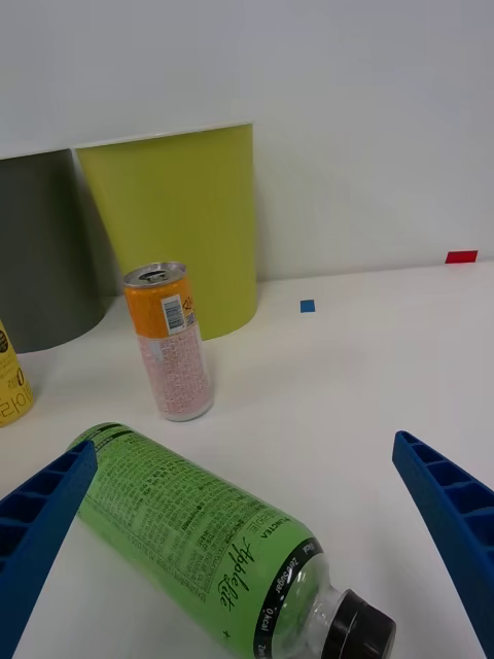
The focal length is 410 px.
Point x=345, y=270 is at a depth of 24.7 inches.
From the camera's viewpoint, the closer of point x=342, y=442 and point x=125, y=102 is point x=342, y=442.
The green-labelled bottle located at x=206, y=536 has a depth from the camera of 7.5 inches.
